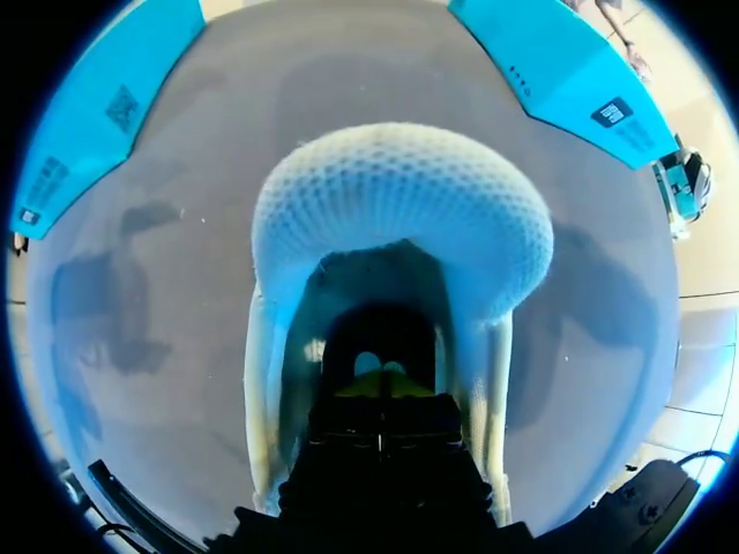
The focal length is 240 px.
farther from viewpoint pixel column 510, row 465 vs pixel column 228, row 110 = pixel column 510, row 465
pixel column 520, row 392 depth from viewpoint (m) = 0.15
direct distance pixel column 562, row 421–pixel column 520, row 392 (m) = 0.09
